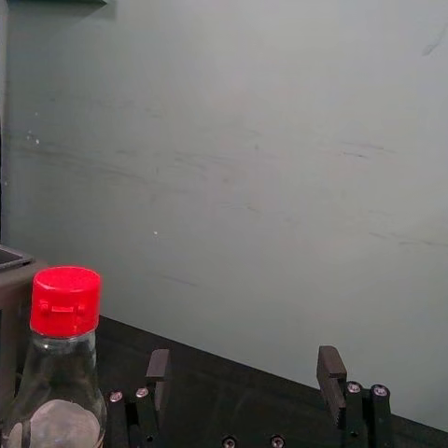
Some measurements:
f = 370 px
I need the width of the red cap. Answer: 27 mm
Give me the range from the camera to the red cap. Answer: 151 mm
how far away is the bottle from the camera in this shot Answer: 160 mm
